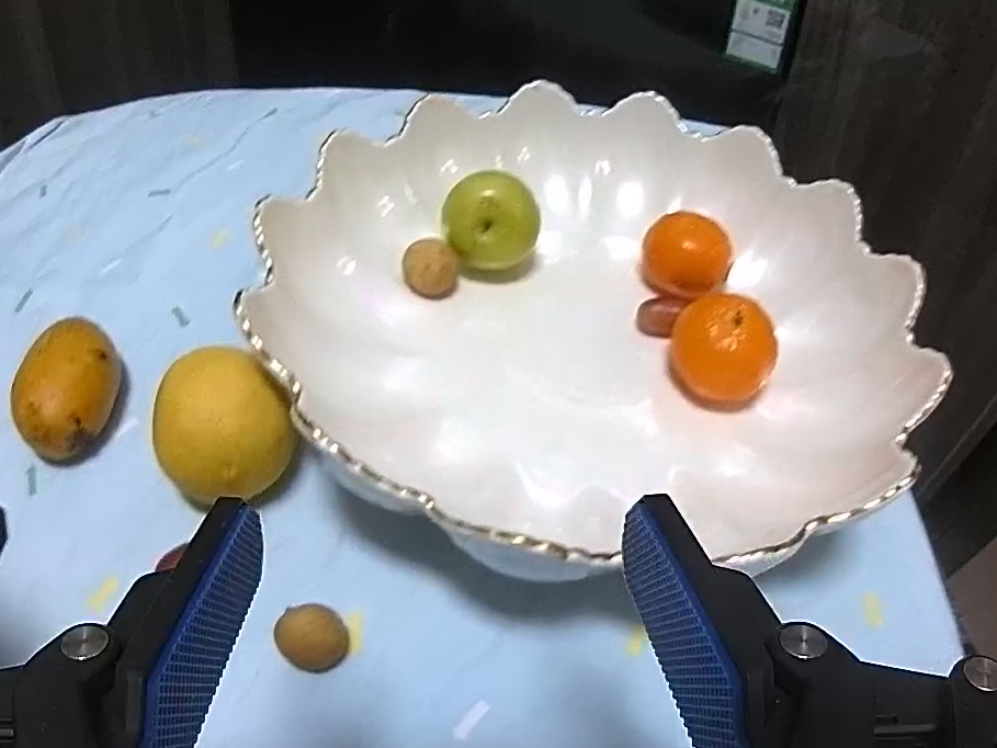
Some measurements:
Determine the physical width of the green apple at pixel (488, 213). Measure in mm. Answer in a sentence.
The physical width of the green apple at pixel (488, 213) comes out to 45 millimetres.
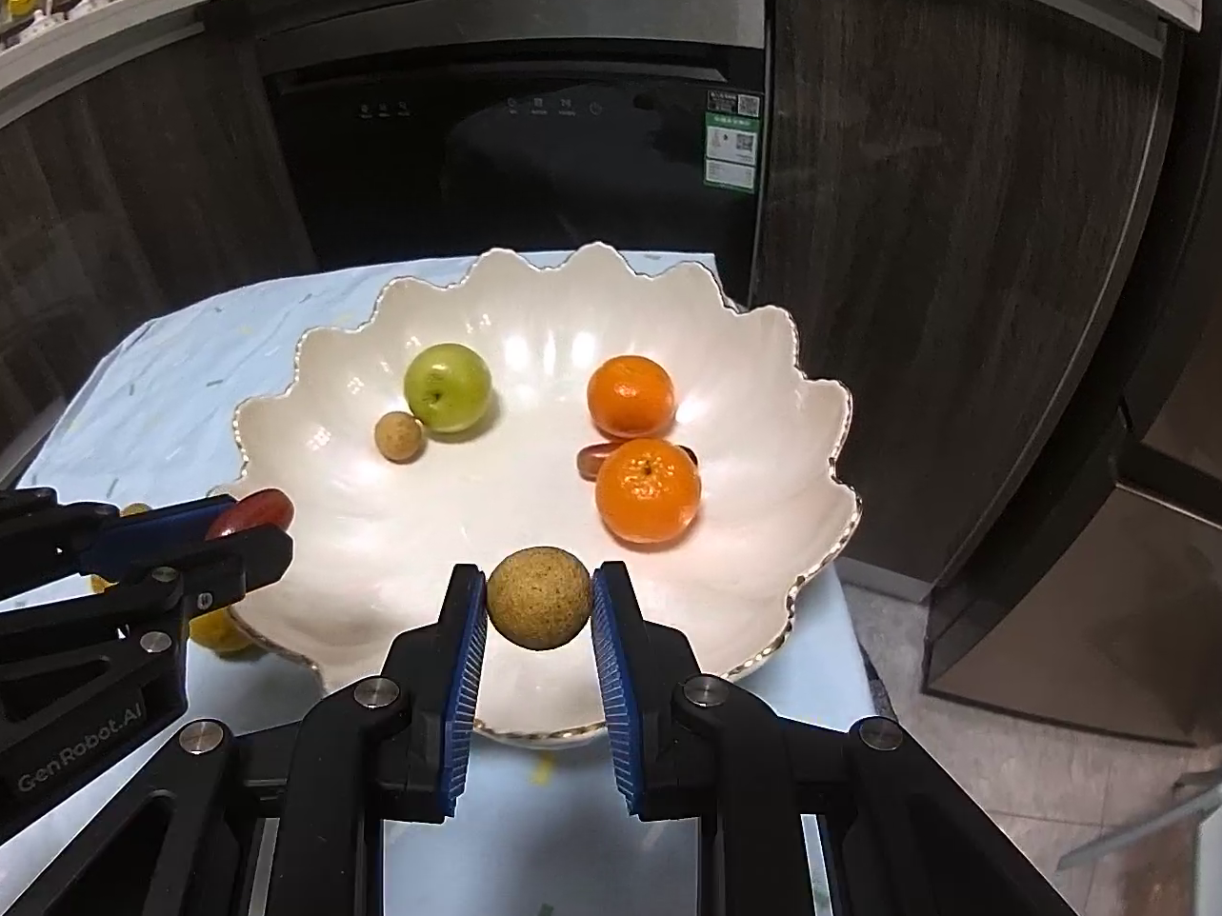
Determine the physical width of the small round tan fruit at pixel (540, 588). Measure in mm. Answer in a sentence.
The physical width of the small round tan fruit at pixel (540, 588) comes out to 21 millimetres.
